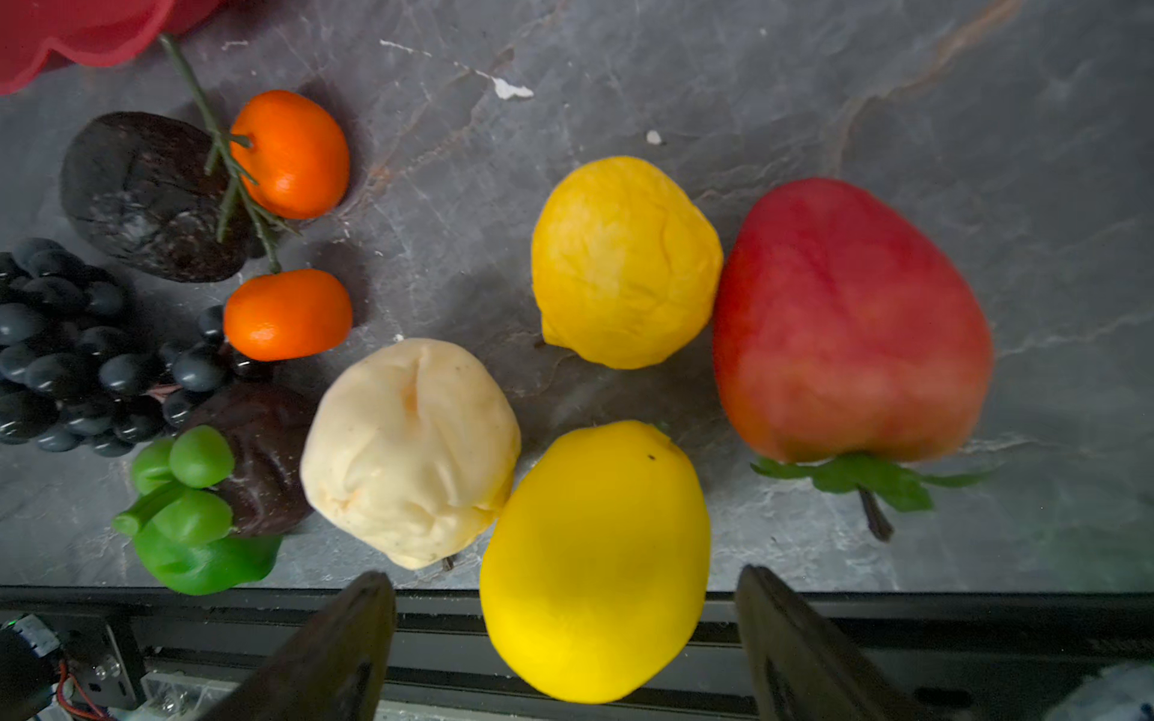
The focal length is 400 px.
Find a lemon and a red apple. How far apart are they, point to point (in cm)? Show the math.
Lemon: at (595, 566), depth ~ 10.7 cm
Red apple: at (855, 346), depth ~ 8.6 cm
Difference in the image plane ~ 7.6 cm
Depth difference = 10.7 - 8.6 = 2.1 cm
Distance = sqrt(difference in the image plane**2 + depth difference**2) = sqrt(7.6**2 + 2.1**2) = 7.9 cm
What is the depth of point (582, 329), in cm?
10.5
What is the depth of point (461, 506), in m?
0.119
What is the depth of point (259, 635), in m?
0.241
